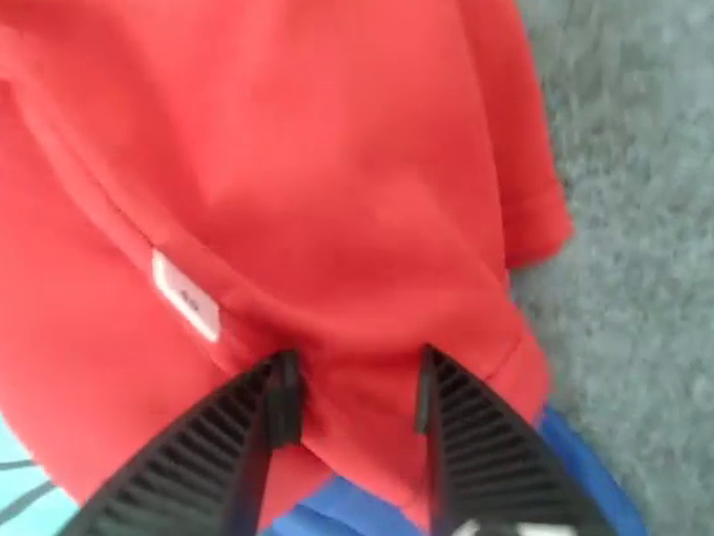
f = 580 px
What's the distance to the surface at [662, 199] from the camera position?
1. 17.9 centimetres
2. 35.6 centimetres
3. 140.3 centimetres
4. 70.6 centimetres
1

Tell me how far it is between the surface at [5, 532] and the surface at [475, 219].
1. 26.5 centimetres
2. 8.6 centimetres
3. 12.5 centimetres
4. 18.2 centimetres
3

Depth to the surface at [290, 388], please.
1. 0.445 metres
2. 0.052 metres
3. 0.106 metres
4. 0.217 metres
3

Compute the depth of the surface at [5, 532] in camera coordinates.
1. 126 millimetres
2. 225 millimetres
1

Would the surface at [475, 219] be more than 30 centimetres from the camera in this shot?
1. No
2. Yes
1

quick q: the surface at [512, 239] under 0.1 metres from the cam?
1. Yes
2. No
2

